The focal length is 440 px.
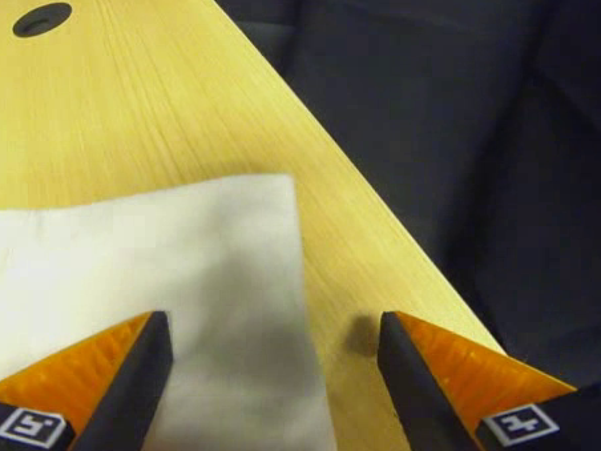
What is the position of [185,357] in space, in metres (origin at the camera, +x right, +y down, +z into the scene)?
(-0.042, 0.059, 0.154)

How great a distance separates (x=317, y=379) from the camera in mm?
155

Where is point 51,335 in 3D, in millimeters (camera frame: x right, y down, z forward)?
(-100, 58, 152)

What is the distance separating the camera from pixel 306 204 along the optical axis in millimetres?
196

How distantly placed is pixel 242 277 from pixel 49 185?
0.379ft

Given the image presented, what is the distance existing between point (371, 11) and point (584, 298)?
0.450 metres

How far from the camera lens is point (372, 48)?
0.442 meters

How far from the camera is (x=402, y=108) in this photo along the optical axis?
50.2cm

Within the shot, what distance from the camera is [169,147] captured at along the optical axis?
8.20 inches

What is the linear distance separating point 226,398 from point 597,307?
45.2cm

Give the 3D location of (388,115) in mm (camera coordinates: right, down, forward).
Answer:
(115, -155, 518)

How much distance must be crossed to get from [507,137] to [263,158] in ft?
1.264

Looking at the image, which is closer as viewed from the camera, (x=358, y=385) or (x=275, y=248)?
(x=358, y=385)

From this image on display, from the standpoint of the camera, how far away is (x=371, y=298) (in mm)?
175

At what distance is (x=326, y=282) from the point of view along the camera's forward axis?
0.587ft

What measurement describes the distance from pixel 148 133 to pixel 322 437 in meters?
0.185

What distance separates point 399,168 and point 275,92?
39.0 cm

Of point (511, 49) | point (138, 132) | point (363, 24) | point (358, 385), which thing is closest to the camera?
point (358, 385)

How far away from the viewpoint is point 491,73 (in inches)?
16.24

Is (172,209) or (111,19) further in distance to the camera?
(111,19)

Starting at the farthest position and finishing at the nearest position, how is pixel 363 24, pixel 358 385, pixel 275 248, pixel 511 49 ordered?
pixel 363 24
pixel 511 49
pixel 275 248
pixel 358 385

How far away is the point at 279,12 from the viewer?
1.540ft

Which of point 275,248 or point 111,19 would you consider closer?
point 275,248
